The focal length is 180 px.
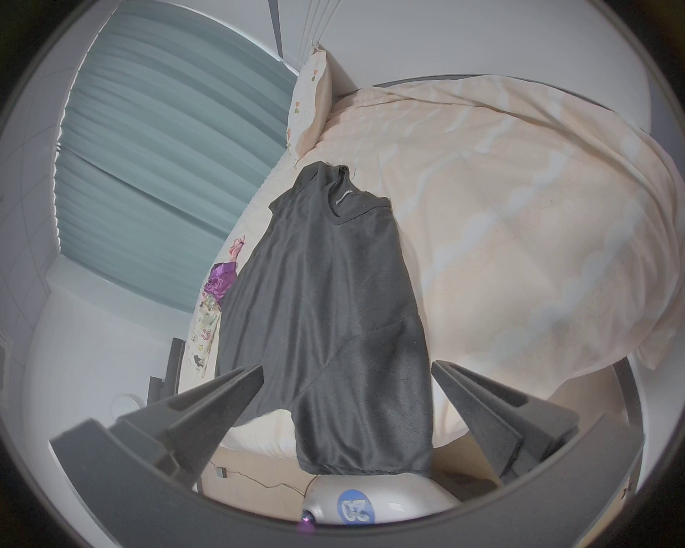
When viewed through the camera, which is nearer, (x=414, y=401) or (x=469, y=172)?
(x=414, y=401)

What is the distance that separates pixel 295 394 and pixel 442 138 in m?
0.350

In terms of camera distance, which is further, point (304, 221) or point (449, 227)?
point (304, 221)

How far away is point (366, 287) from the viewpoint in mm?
158

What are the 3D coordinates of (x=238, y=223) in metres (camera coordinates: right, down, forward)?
(-0.731, -0.356, 1.185)

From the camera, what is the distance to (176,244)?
1.578 m

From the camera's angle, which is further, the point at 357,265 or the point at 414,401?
the point at 357,265

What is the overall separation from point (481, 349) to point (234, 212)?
1.984 metres

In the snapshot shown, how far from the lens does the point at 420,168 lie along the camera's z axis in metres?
0.167

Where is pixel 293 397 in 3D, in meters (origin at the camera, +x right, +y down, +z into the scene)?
(-0.057, 0.144, 0.189)

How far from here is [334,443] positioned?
0.127 m

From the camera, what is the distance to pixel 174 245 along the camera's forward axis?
1.576 metres

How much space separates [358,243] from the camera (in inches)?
7.36

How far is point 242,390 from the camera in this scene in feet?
0.229

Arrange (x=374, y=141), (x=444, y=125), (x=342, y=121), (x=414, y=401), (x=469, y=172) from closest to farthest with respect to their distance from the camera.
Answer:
(x=414, y=401) → (x=469, y=172) → (x=444, y=125) → (x=374, y=141) → (x=342, y=121)

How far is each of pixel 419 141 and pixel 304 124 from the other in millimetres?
496

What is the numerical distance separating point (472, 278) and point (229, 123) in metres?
1.788

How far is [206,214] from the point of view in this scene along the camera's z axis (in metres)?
1.510

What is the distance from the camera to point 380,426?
0.367 feet

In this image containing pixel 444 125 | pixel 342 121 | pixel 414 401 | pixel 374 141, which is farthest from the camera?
pixel 342 121

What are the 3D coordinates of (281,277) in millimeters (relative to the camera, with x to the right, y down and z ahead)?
(-106, 6, 320)

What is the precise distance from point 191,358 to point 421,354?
2.625 ft

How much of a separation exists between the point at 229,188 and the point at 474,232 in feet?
6.136
